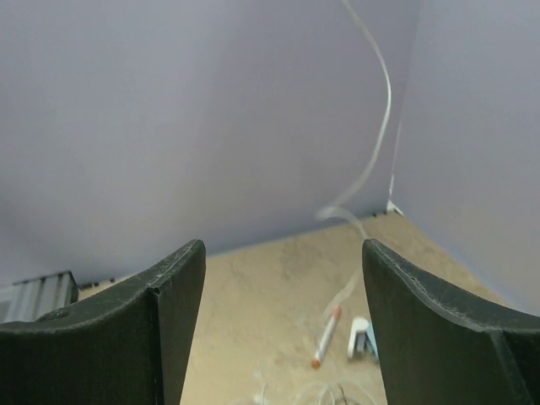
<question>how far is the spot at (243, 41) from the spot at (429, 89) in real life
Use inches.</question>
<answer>14.8 in</answer>
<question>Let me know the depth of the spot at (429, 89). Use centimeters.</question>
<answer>71.7 cm</answer>
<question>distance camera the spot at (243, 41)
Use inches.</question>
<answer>24.7 in</answer>
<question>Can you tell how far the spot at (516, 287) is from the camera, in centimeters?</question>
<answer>60.1 cm</answer>
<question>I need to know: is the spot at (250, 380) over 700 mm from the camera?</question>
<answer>No</answer>
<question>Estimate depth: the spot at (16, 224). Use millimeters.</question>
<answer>651 mm</answer>
